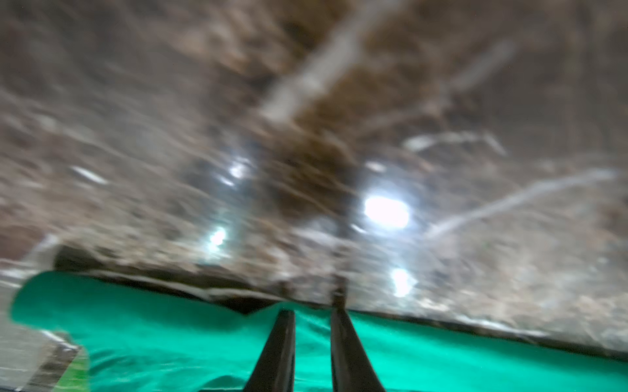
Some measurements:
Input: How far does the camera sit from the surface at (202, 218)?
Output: Its depth is about 64 mm.
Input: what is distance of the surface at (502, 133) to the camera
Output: Its depth is about 45 mm.
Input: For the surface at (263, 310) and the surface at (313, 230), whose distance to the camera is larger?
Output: My answer is the surface at (263, 310).
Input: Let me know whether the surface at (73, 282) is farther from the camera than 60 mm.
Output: Yes
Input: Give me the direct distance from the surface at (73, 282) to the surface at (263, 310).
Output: Estimated: 75 mm.
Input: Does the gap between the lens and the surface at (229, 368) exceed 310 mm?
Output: No
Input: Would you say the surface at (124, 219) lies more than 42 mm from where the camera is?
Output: Yes
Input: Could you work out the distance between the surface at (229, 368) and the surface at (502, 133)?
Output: They're about 162 mm apart.
